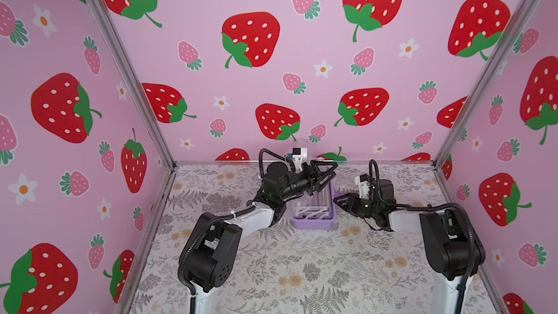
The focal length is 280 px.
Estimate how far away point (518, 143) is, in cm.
83.9
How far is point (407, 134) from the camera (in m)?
1.169
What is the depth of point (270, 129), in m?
1.147
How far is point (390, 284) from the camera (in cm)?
90.0
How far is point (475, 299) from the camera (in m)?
0.872
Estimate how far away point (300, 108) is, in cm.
107.5
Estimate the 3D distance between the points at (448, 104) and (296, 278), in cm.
85.7
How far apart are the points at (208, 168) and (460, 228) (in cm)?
96.4
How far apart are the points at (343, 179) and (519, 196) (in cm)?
57.9
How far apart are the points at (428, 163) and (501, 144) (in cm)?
35.9
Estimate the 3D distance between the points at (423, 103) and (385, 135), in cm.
19.0
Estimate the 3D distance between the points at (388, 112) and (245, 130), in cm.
57.0
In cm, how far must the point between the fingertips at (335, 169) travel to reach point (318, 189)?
8.1
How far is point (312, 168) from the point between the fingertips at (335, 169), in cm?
10.0
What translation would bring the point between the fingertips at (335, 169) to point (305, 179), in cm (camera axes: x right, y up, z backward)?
-9.3, -3.4, 4.7
